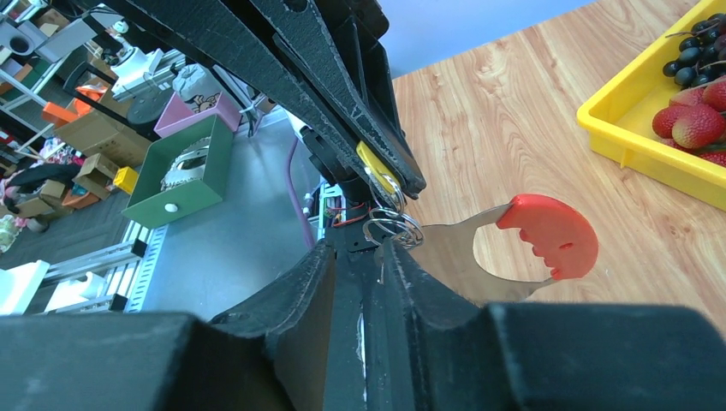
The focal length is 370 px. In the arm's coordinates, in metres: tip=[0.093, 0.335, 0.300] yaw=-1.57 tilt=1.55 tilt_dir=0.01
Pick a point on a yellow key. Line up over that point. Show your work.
Yellow key: pixel (374, 164)
Going straight down, the gripper lands at: (464, 391)
Offset right in the image ≈ 0.023 m (measured parallel to the ground, though from here the point appears left of the landing spot)
Offset up in the image ≈ 0.015 m
Image right, in the arm's axes = (cos(yaw), sin(yaw)) = (cos(-1.57), sin(-1.57)) = (0.001, -1.000)
Image up, in the arm's axes = (-sin(yaw), cos(yaw)) = (1.000, 0.001)
Move = offset right × image right + offset up × image up = 0.023 × (0.001, -1.000) + 0.015 × (1.000, 0.001) = (0.015, -0.023) m
Target = tip + move = (0.093, 0.335) + (0.015, -0.023) = (0.108, 0.312) m
Distance to move = √(0.015² + (-0.023)²) = 0.027 m
Lined up before moving (within 0.02 m)? 0.027 ≥ 0.02, so no
